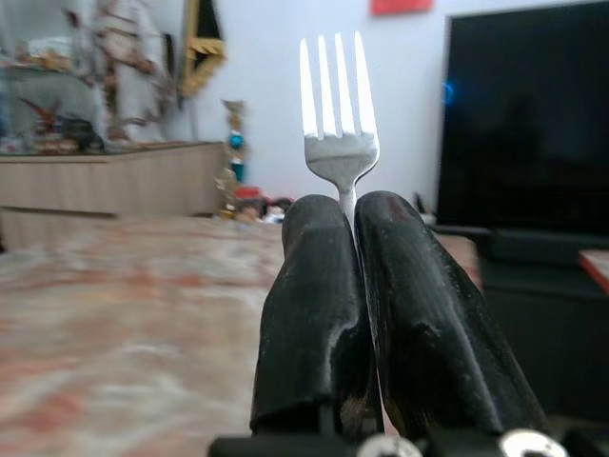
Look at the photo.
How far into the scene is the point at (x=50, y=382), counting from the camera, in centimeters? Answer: 36.2 cm
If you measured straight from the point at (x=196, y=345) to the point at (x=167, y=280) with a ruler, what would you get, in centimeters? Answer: 20.8 cm
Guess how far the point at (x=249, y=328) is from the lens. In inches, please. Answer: 17.6 in
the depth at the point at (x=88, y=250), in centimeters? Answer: 79.9 cm
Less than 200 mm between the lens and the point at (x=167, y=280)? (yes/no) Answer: no
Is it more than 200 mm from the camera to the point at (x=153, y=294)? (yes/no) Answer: yes
